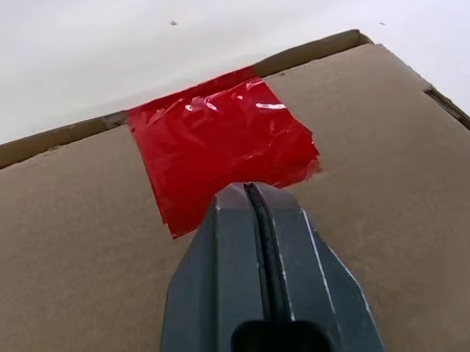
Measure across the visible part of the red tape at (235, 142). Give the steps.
True span ≈ 4.7 cm
Edges: (149, 176), (296, 119)
Span in the image = √((296 − 149)² + (176 − 119)²) = 158 px
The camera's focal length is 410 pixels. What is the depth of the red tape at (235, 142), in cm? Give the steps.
Distance from the camera = focal length × true span / span in the image = 410 × 4.7 / 158 = 12.2 cm
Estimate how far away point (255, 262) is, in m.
0.064
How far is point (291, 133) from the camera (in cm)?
12.1
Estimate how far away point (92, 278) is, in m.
0.096
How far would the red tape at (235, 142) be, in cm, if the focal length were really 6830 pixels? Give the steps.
Distance from the camera = focal length × true span / span in the image = 6830 × 4.7 / 158 = 203.2 cm
